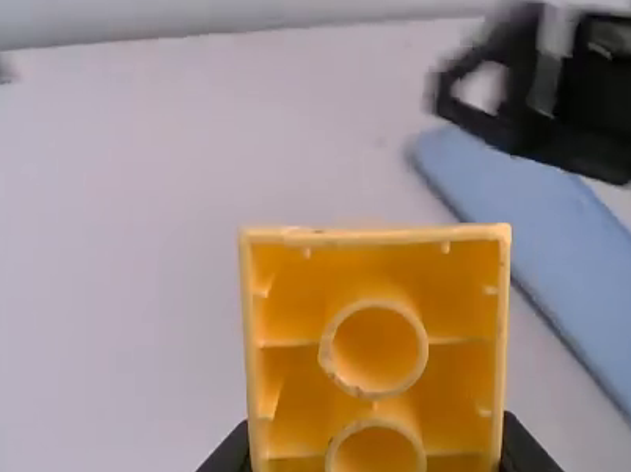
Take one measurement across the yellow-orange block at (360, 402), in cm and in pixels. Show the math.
Actual span ≈ 3.3 cm
Edges: (248, 404), (505, 400)
Apparent span = √((505 − 248)² + (404 − 400)²) = 257 px
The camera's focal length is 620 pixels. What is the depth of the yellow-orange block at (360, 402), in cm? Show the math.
Depth = focal length × actual span / apparent span = 620 × 3.3 / 257 = 8.0 cm
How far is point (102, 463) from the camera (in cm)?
31.4
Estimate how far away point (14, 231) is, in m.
0.363
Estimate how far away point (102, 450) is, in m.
0.317
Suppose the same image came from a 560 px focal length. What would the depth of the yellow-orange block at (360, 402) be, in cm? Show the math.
Depth = focal length × actual span / apparent span = 560 × 3.3 / 257 = 7.2 cm
